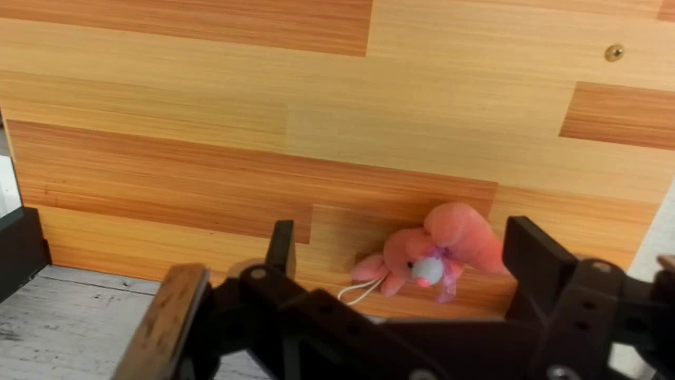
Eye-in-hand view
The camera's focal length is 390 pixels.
Q1. Out of the point at (x=378, y=341) and the point at (x=242, y=101), which one is the farther away?
A1. point at (x=242, y=101)

Q2. What's the distance from my viewpoint to the point at (x=468, y=250) (centimetres)? Digits only.
A2. 21.3

Q3. From the camera, how far is the point at (x=488, y=349) (centimetres)? Digits only.
A3. 8.6

Q4. Depth to the point at (x=445, y=338), please. [centimetres] Digits only.
A4. 8.9

Q5. depth from camera for the point at (x=402, y=240)
[centimetres] Digits only.
A5. 22.7

Q6. What is the true 3D distance from the point at (x=411, y=162) to the point at (x=378, y=341) (centimetres)? Digits only.
A6. 15.5

Q7. How far does the camera sit from the point at (x=411, y=162) (centimetres)? Digits only.
A7. 22.2

